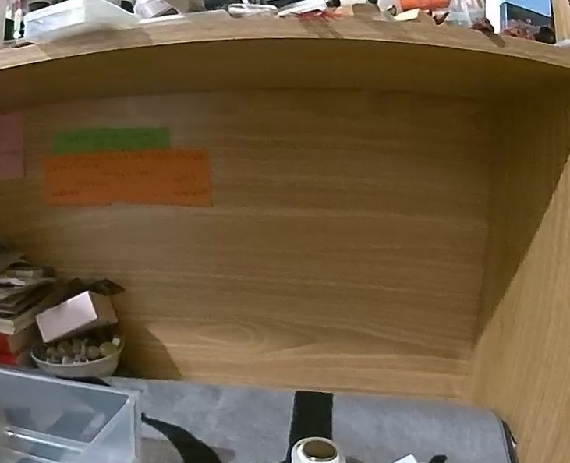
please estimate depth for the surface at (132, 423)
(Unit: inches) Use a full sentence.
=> The estimated depth of the surface at (132, 423) from the camera is 12.9 in.
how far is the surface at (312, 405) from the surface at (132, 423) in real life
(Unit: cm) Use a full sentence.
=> Measured in 3D, the distance from the surface at (132, 423) to the surface at (312, 405) is 20.9 cm.
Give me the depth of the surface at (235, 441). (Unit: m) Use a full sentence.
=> The surface at (235, 441) is at a depth of 0.405 m.
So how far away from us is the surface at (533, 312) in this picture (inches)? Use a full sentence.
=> From the lens, the surface at (533, 312) is about 15.5 in away.
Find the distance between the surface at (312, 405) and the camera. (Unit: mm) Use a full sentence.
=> Seen from the camera, the surface at (312, 405) lies at a depth of 475 mm.
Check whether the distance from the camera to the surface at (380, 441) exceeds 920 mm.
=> no
